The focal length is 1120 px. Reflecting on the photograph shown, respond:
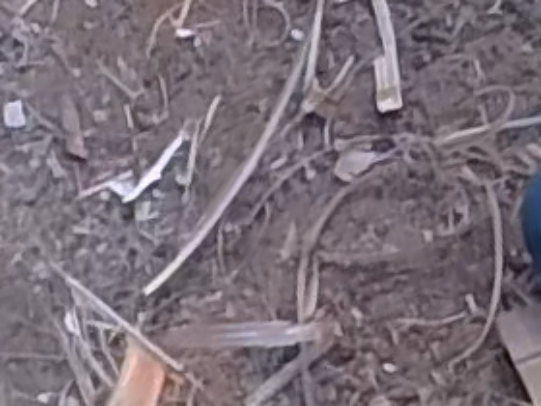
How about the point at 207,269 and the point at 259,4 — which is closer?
the point at 207,269

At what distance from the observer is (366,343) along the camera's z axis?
71.4 centimetres

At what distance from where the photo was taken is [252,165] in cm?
74.8

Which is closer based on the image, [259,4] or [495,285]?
[495,285]

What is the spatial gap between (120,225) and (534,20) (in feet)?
1.094

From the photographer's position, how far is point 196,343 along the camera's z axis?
71.5 cm

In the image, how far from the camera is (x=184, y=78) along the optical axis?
80.0cm

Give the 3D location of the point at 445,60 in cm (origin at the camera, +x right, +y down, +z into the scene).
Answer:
(12.5, -10.2, 80.0)

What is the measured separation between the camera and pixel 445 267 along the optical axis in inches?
28.83

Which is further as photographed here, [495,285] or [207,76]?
[207,76]

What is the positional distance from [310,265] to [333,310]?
3.3 centimetres

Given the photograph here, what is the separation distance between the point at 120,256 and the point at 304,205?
126 millimetres

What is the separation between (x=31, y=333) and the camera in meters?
0.714

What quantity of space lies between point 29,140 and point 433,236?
0.929ft

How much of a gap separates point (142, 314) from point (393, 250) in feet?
0.551

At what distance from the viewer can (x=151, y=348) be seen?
2.309 ft

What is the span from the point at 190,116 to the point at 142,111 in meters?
0.035

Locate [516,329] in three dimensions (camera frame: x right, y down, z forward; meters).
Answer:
(0.153, 0.078, 0.700)

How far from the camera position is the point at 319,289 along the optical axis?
725 mm

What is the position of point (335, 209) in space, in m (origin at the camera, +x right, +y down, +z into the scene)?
(0.043, 0.004, 0.748)

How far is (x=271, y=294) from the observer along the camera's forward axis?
728 millimetres
